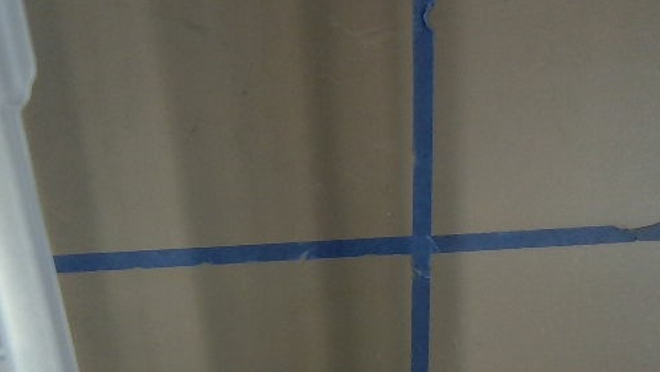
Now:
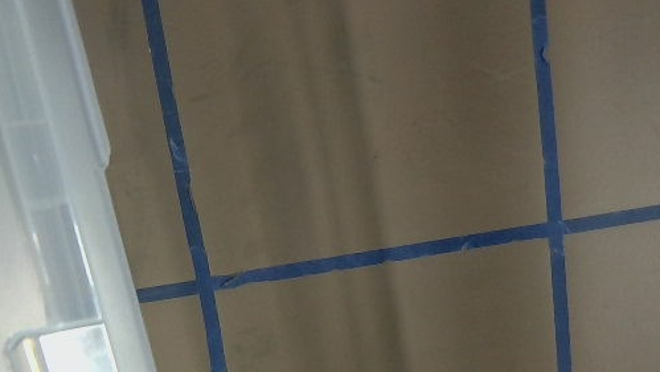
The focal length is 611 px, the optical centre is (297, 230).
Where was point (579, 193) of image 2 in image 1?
[457, 205]
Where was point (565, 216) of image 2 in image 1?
[436, 231]
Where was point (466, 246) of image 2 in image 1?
[306, 256]
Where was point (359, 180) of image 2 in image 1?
[170, 159]
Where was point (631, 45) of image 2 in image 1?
[546, 17]
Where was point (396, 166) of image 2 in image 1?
[219, 145]
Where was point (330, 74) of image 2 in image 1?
[134, 14]
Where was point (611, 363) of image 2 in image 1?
out of view
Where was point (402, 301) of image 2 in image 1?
[222, 313]
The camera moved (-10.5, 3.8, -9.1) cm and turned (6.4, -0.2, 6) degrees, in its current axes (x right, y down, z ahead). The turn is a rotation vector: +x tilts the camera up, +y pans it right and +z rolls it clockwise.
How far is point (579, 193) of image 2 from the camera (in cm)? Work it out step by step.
In image 1: (457, 205)
Lens distortion: small
Without the rotation = (457, 205) rotated by (-6.4, 0.2, -6) degrees = (459, 256)
Shift in x = 459 − 579 = -120 px
Pixels from centre = 459 − 297 = 162 px
Depth = (focal length × move right − pixels from centre × move ahead) ÷ shift = (611 × (-10.5) − 162 × (-9.1)) ÷ (-120) = (-6415.5 − (-1474.2)) ÷ (-120) = -4941.3 ÷ (-120) = 41.2 cm
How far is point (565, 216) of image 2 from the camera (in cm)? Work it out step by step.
In image 1: (436, 231)
Lens distortion: small
Without the rotation = (436, 231) rotated by (-6.4, 0.2, -6) degrees = (442, 285)
Shift in x = 442 − 565 = -123 px
Pixels from centre = 442 − 297 = 145 px
Depth = (focal length × move right − pixels from centre × move ahead) ÷ shift = (611 × (-10.5) − 145 × (-9.1)) ÷ (-123) = (-6415.5 − (-1319.5)) ÷ (-123) = -5096 ÷ (-123) = 41.4 cm
